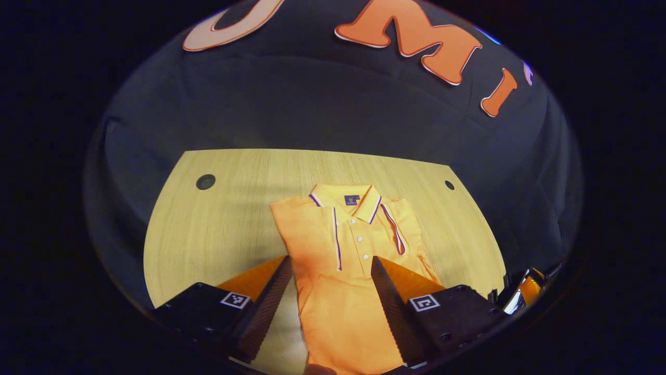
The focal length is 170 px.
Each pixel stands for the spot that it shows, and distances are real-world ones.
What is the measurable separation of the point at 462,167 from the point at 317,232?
2.714 feet

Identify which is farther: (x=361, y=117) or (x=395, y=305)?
(x=361, y=117)

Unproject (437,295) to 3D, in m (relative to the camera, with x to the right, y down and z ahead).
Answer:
(0.060, 0.068, 0.063)

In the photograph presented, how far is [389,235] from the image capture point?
345mm

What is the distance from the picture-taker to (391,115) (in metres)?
0.42

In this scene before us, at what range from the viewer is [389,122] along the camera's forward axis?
1.452ft

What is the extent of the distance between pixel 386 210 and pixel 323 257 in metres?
0.20

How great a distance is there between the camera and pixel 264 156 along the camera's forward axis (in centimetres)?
45.0

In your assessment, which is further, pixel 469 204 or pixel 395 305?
pixel 469 204

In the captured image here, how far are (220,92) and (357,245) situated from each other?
20.24 inches

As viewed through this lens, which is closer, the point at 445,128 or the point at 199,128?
the point at 199,128

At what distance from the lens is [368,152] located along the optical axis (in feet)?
1.83

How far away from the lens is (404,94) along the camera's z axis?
1.154 ft

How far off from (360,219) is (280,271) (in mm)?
266

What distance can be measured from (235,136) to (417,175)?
2.023ft

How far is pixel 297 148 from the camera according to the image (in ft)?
1.62

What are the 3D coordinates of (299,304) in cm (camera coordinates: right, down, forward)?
(-5.4, 21.1, 20.8)

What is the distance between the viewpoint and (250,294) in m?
0.07

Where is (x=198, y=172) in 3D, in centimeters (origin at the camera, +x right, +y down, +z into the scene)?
(-37.8, -5.8, 35.4)

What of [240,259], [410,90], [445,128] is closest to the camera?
[240,259]

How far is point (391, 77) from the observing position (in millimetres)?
313

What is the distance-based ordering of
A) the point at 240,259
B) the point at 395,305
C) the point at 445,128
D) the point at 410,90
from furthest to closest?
the point at 445,128, the point at 410,90, the point at 240,259, the point at 395,305
